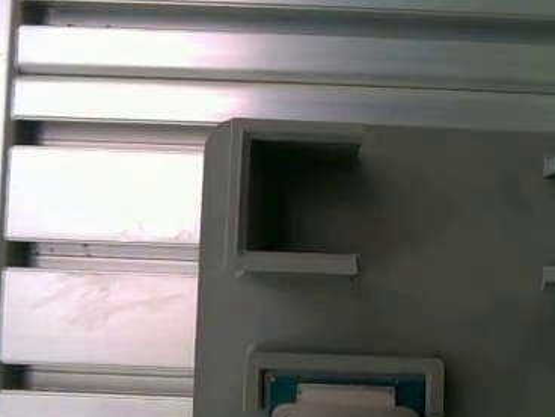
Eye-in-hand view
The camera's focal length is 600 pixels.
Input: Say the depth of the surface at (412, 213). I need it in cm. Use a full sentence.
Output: The surface at (412, 213) lies at roughly 18.6 cm from the camera.
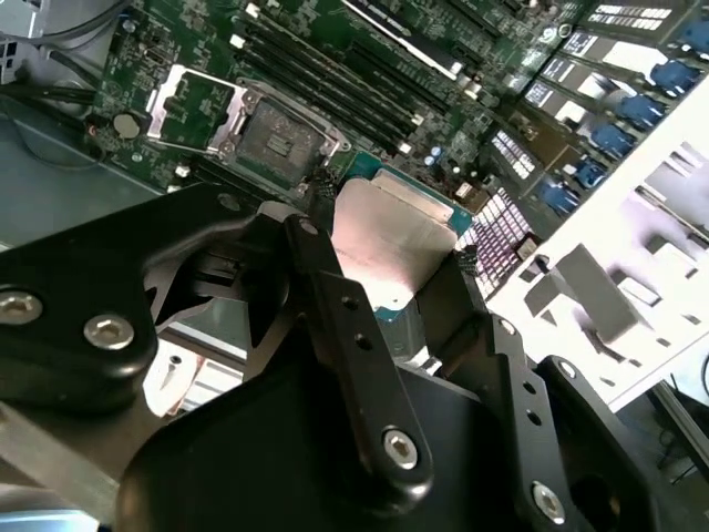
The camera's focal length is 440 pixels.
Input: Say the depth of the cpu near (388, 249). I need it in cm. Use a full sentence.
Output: The cpu near (388, 249) lies at roughly 14.5 cm from the camera.
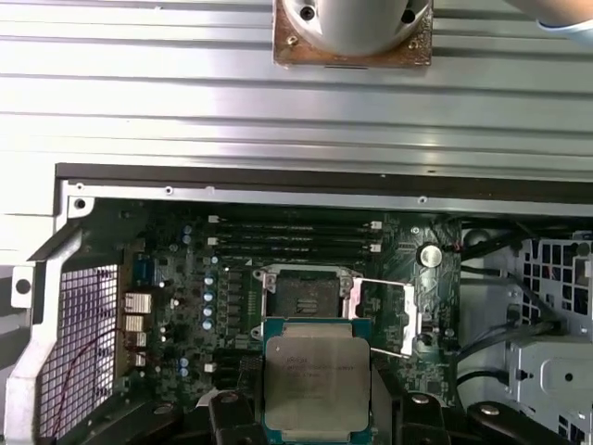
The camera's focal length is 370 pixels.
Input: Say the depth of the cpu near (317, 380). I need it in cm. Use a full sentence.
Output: The cpu near (317, 380) lies at roughly 14.9 cm from the camera.
